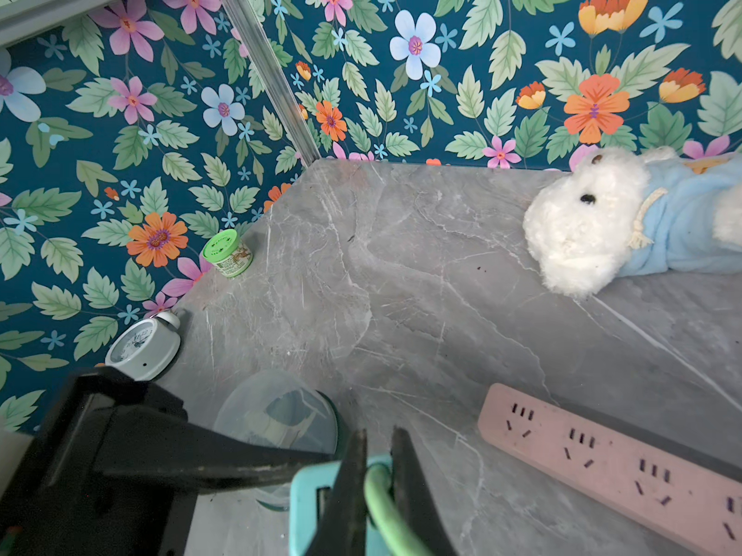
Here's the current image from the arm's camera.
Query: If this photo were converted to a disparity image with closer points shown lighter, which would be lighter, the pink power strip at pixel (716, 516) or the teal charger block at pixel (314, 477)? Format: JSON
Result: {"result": "the teal charger block"}
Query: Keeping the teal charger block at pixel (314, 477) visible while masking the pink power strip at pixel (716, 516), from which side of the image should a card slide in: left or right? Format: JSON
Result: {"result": "right"}
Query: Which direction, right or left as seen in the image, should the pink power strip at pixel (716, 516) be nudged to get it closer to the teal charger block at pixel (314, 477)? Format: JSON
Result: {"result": "left"}
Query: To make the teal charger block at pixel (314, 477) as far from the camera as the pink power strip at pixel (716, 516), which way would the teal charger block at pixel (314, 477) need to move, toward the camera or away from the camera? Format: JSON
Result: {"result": "away from the camera"}
